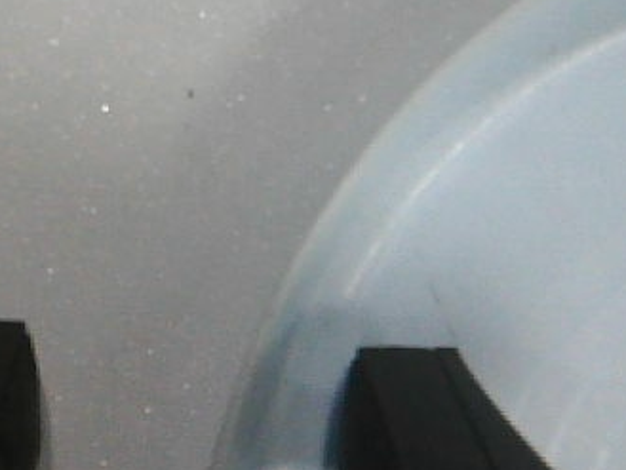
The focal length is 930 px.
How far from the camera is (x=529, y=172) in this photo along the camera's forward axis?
0.131 metres

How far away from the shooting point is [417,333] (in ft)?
0.420

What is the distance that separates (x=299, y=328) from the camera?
0.127m

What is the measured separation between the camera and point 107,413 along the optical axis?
4.95 inches

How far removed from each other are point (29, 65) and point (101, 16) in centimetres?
1.2

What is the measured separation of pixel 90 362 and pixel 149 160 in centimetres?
2.9

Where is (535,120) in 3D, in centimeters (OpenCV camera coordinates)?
(3.0, -1.6, 13.1)

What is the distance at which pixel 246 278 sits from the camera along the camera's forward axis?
127mm

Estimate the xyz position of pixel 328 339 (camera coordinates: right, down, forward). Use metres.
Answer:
(0.002, 0.014, 0.127)

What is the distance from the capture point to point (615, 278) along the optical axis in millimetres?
135

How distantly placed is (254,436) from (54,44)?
59 mm

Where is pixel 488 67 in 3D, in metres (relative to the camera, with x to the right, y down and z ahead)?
(0.023, -0.023, 0.129)

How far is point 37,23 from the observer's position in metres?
0.121

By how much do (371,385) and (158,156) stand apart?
4.2 cm

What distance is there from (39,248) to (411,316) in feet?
0.167

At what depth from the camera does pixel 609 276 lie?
0.442 feet

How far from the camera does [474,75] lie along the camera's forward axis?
128 millimetres

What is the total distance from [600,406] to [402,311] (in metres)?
0.031
